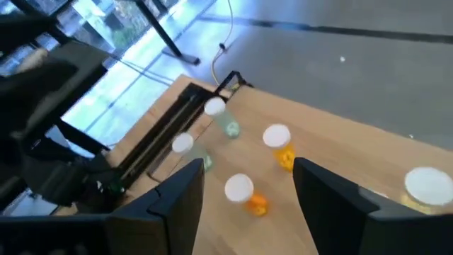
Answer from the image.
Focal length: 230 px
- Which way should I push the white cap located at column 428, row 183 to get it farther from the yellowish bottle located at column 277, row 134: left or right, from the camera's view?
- right
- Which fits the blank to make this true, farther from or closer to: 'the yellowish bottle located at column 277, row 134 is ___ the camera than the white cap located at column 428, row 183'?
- farther from
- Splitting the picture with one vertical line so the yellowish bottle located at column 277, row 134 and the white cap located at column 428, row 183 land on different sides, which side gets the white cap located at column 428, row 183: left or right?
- right
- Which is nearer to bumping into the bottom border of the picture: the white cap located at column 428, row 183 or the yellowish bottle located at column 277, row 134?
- the white cap
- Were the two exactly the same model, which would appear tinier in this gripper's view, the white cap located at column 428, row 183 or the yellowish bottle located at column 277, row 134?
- the yellowish bottle
